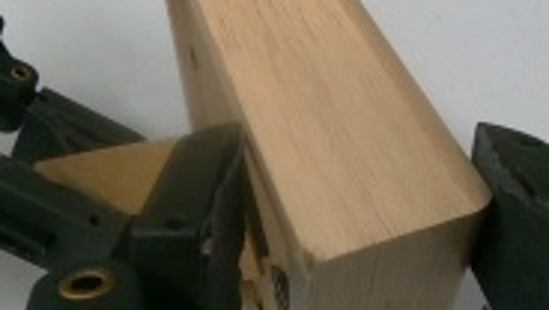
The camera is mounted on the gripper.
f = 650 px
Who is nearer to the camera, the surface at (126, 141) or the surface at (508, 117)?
the surface at (126, 141)

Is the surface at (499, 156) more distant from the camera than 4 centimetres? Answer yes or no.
yes

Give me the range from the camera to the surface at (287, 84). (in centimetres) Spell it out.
ten centimetres

